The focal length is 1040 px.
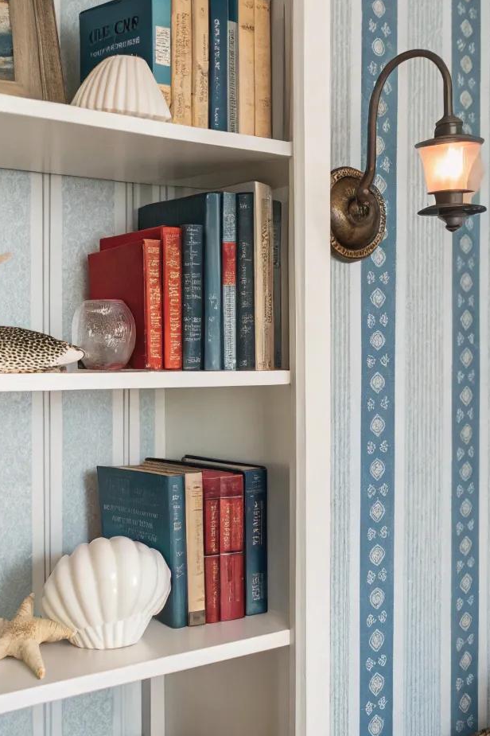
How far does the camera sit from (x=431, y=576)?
220 cm

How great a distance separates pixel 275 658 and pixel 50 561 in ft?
1.32

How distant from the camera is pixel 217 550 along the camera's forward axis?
164 cm

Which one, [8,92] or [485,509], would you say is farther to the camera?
[485,509]

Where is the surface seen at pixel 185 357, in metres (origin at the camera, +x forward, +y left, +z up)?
(1.59, 0.09, 0.02)

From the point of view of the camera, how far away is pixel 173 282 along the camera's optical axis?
1589 mm

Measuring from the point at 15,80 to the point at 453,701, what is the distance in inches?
61.2

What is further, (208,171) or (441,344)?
(441,344)

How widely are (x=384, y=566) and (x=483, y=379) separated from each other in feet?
1.63

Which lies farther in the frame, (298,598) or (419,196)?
(419,196)

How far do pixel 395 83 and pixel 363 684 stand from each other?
1195 millimetres

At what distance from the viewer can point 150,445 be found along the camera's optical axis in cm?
188

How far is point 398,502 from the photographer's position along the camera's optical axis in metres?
2.13

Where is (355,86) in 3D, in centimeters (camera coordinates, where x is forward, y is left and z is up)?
(204, -22, 55)

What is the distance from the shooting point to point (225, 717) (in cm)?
176

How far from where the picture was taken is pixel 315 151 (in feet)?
5.30

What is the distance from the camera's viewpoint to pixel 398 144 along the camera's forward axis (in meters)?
2.12

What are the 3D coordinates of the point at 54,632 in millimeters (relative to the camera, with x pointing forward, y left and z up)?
(1486, 273, -379)

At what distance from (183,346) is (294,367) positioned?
175 mm

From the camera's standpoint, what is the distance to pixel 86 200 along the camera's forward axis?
1.76 meters

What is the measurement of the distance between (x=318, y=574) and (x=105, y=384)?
1.55 feet
